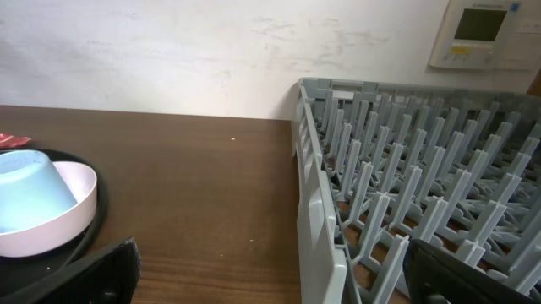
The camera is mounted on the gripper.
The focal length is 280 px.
How far into the scene is the spot at <423, 62>, counting from the camera? ~555 millimeters
How far does the camera sit from the spot at <492, 152>? ~396 millimeters
How far from the camera would you say the spot at <302, 25> is? ~524 millimeters
How far do you reckon the spot at <139, 13> is from the spot at <153, 262>? ~462 millimeters
